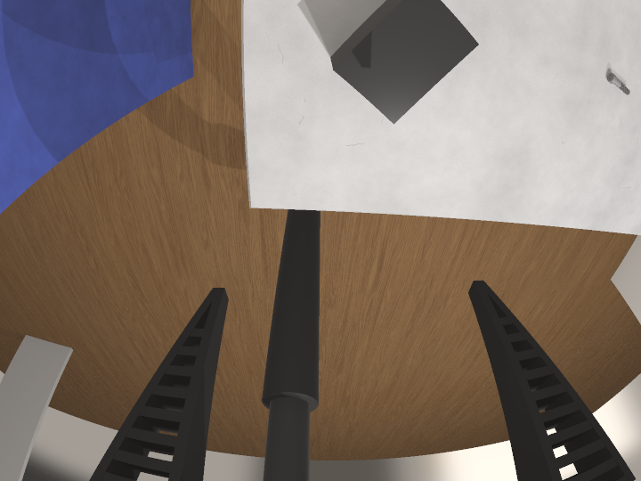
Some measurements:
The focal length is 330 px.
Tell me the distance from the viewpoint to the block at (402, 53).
13.7 centimeters.
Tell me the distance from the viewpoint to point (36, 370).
171.6 centimeters.
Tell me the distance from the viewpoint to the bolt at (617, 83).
17.3 centimeters.
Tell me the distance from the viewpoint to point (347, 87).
20.7 centimeters.
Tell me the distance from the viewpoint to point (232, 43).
82.2 centimeters.
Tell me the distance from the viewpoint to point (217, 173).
109.5 centimeters.
